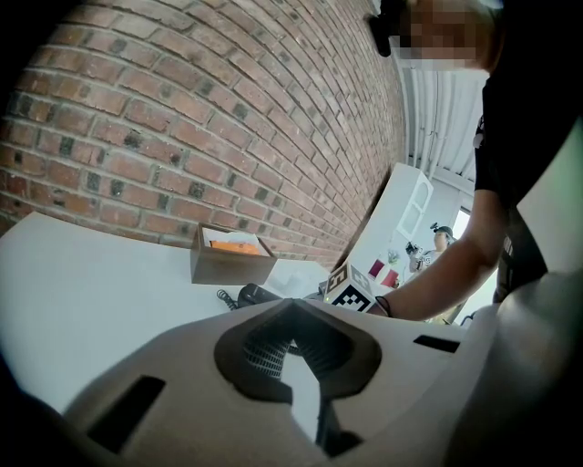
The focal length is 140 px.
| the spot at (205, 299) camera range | 24.5 centimeters |
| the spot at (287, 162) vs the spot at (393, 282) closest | The spot at (287, 162) |
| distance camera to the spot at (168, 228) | 30.5 centimeters |
